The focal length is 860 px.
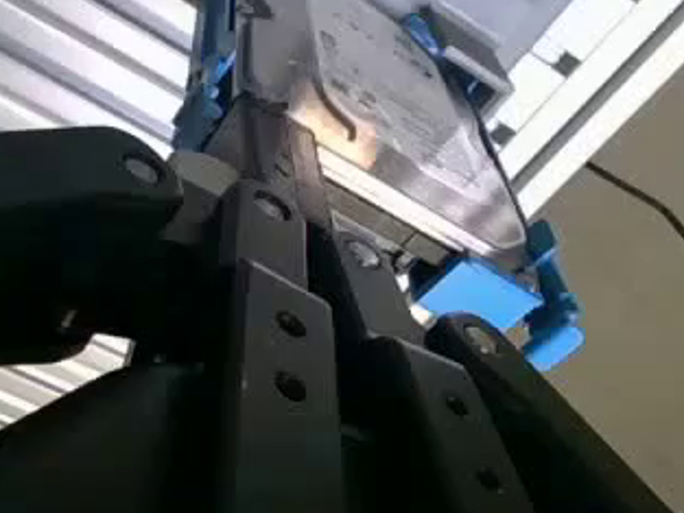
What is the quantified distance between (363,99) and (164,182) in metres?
0.148

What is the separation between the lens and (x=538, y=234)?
0.839ft

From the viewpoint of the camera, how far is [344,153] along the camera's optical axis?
0.210 m

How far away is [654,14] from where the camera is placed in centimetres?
35.9

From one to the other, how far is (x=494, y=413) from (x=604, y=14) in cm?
28.7

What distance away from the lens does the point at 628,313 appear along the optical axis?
1.571 m

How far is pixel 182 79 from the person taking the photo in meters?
0.349

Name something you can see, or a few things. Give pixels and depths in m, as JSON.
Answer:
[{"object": "disk", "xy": [381, 110], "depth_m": 0.246}]

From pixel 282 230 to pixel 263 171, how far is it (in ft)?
0.073

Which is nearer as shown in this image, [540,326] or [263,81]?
[263,81]

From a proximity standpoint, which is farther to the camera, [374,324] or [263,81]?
[263,81]

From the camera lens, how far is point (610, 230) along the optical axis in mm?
1450

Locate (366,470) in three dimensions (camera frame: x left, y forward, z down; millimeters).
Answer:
(-2, 90, 22)

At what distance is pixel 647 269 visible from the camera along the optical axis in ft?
4.956

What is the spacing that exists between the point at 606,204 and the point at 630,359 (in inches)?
14.28

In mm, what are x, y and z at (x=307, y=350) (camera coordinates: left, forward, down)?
(4, 89, 9)

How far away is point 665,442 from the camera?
1797mm
